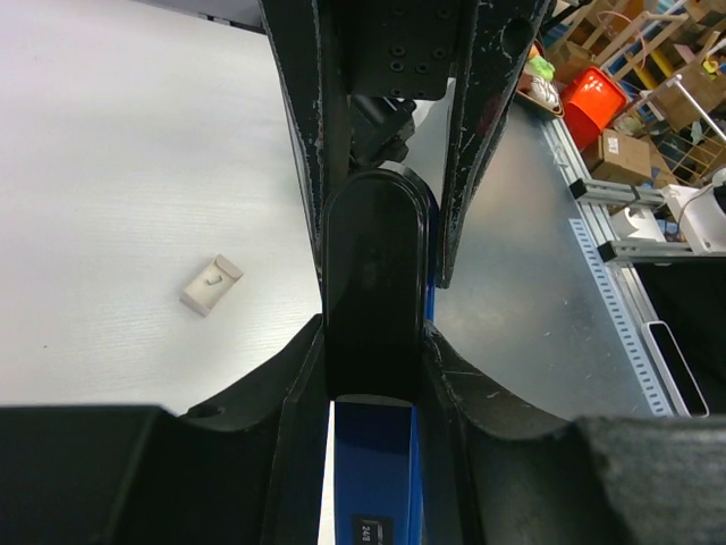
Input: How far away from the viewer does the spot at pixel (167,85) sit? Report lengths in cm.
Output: Roughly 49.4 cm.
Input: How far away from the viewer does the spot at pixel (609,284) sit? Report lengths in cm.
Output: Roughly 72.1 cm.
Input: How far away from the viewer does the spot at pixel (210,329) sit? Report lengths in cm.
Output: Roughly 39.9 cm.
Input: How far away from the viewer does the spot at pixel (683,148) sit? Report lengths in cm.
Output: Roughly 280.8 cm.
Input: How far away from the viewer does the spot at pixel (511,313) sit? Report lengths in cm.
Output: Roughly 58.3 cm.
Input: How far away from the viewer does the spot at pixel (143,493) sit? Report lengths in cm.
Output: Roughly 3.2 cm.
